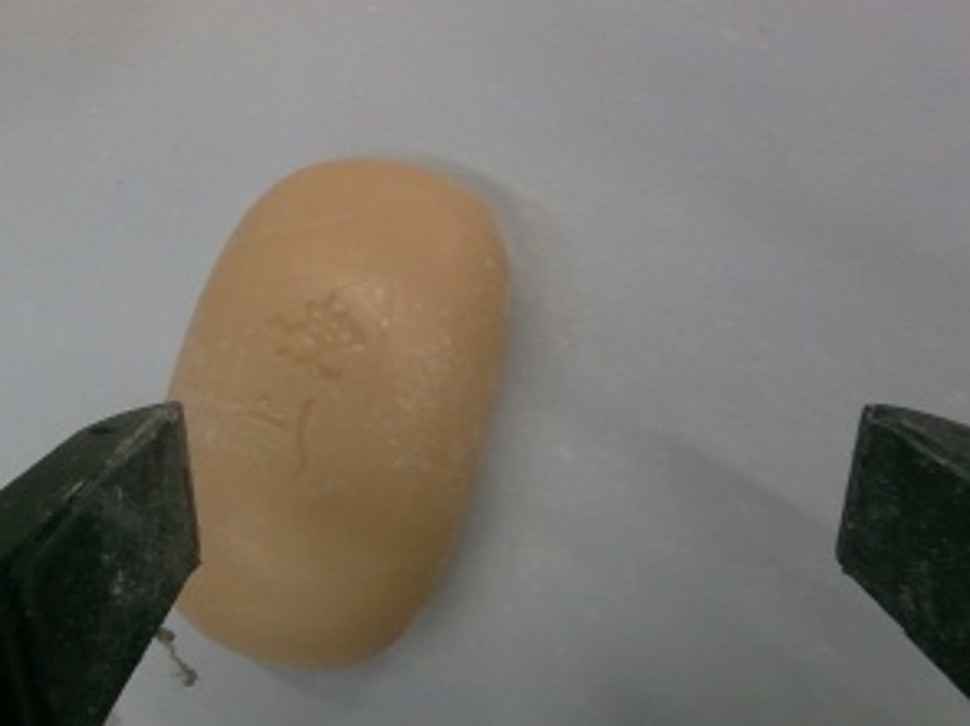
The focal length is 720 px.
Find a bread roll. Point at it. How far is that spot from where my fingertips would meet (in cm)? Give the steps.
Where the fingertips would meet: pixel (515, 435), depth ~ 11.2 cm
Bread roll: pixel (340, 402), depth ~ 11.2 cm
Ahead = object depth - fingertip depth = 11.2 - 11.2 = 0.0 cm
Right of the fingertips ~ -2.7 cm
Down from the fingertips ~ -0.5 cm
Distance = sqrt(ahead**2 + right**2 + down**2) = sqrt(0.0**2 + (-2.7)**2 + (-0.5)**2) = 2.7 cm
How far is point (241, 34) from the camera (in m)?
0.163
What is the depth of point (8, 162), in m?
0.170
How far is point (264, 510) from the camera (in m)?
0.112
